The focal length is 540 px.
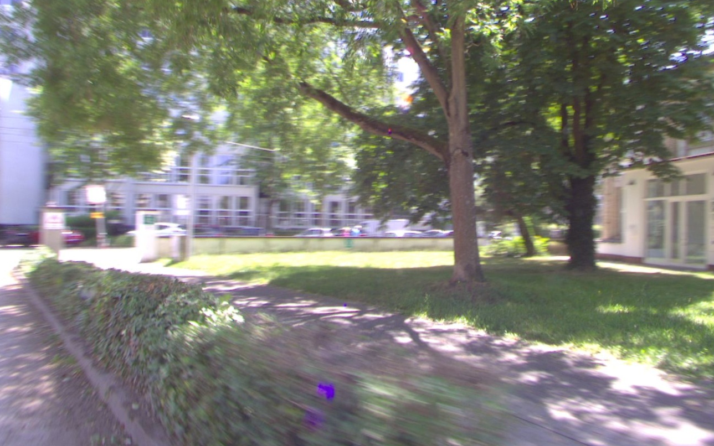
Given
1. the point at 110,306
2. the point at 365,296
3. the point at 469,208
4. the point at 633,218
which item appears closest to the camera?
the point at 110,306

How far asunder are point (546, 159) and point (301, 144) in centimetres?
687

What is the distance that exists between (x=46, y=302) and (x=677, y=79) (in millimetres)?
14109

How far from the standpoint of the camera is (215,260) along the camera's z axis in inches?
677

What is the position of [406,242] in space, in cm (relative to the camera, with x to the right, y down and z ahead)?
(249, 95, 2714)

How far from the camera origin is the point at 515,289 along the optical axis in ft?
32.5

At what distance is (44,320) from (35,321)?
15 cm

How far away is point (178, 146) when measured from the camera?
15.7 meters

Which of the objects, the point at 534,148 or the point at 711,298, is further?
the point at 534,148

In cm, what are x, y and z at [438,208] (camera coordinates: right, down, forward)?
(209, -36, 1390)

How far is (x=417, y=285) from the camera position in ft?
34.1

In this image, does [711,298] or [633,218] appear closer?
[711,298]

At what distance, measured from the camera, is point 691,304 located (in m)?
8.79

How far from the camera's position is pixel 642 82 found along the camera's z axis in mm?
13839

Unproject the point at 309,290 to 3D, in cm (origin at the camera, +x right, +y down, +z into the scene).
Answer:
(-90, 124, 1051)

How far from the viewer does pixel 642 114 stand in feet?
42.8

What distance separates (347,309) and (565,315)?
318cm

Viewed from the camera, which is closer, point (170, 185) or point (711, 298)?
point (711, 298)

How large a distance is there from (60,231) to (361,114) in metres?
12.3

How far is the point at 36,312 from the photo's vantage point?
8693mm

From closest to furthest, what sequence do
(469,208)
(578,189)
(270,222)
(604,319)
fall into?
(604,319) < (469,208) < (578,189) < (270,222)

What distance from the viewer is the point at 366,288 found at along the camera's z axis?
10.3 metres

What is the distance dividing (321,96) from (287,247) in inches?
485
